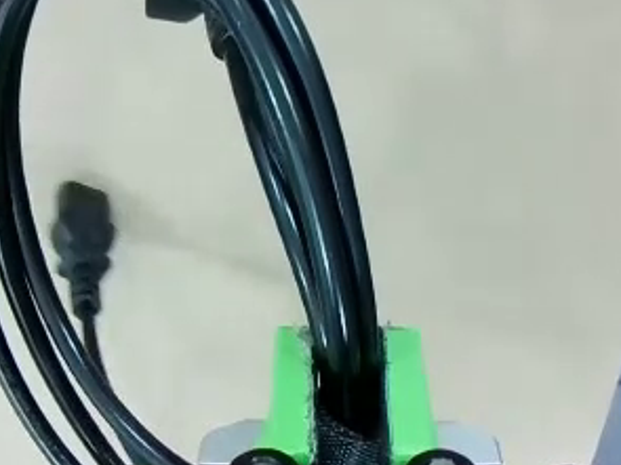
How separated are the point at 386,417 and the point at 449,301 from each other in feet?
0.695

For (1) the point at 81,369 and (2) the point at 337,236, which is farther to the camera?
(1) the point at 81,369

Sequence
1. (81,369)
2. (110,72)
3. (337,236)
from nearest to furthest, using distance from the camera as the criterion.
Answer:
(337,236), (81,369), (110,72)

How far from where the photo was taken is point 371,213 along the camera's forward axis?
0.323 metres

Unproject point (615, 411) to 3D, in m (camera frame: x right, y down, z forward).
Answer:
(0.554, 0.332, 1.292)

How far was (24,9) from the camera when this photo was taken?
14.4cm

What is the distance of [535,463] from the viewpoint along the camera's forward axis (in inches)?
13.45

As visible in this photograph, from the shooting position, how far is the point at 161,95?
0.313m

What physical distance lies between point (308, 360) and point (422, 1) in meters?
0.218

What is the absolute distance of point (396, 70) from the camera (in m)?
0.315

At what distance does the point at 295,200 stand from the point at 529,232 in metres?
0.217

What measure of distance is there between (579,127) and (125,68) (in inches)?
7.84

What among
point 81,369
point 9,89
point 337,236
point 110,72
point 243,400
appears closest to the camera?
point 337,236

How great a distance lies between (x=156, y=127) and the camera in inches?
12.40

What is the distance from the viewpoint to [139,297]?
0.325 m

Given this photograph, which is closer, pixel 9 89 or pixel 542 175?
pixel 9 89

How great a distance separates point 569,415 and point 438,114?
154 mm

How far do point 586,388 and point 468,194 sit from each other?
110mm

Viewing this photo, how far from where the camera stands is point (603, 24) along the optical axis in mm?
314

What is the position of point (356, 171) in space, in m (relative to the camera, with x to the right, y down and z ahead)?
(0.020, -0.026, 0.320)

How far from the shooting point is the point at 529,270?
328mm

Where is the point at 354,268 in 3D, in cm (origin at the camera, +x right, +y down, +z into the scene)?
(0.8, 0.6, 13.4)

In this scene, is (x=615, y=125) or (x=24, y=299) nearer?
(x=24, y=299)
